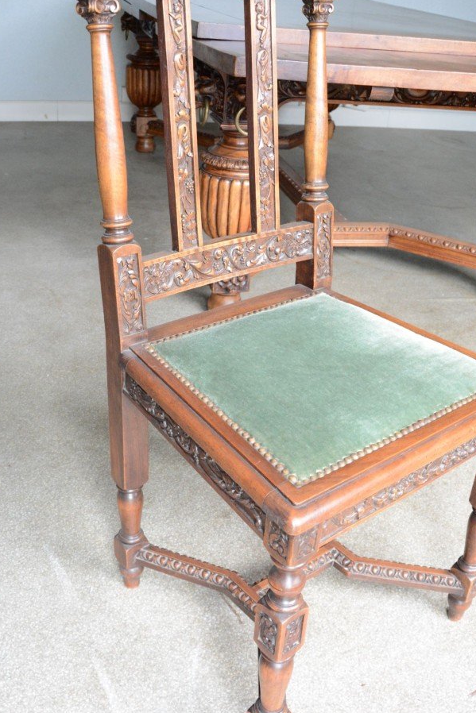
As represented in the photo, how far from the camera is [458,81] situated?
190cm

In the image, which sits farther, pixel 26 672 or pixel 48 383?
pixel 48 383

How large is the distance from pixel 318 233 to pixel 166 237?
1.67 m

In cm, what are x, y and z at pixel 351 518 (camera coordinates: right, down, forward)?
(15, 21, 89)

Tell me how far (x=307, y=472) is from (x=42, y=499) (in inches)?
33.6

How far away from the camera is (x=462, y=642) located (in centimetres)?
125

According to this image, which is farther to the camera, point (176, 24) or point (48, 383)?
point (48, 383)

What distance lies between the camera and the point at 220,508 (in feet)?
4.97

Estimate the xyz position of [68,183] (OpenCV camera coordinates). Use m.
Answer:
(-0.86, -0.87, 3.48)

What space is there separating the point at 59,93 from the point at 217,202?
10.1 feet

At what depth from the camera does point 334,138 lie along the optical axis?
4876 mm

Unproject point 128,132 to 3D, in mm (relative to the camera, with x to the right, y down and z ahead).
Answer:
(-725, -1483, 4548)

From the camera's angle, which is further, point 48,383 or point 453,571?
point 48,383

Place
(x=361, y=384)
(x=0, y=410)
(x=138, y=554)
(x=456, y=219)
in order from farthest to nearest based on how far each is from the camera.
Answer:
(x=456, y=219), (x=0, y=410), (x=138, y=554), (x=361, y=384)

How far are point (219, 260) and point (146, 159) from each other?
2960 millimetres

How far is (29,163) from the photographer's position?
374 centimetres

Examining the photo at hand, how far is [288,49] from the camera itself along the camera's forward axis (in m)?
1.98

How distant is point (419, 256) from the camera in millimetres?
2991

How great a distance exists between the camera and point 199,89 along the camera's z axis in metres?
2.04

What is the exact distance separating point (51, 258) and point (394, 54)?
56.7 inches

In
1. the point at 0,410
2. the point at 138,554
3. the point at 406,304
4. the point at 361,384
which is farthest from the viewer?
the point at 406,304

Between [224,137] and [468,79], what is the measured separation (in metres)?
0.70

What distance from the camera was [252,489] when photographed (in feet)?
2.75
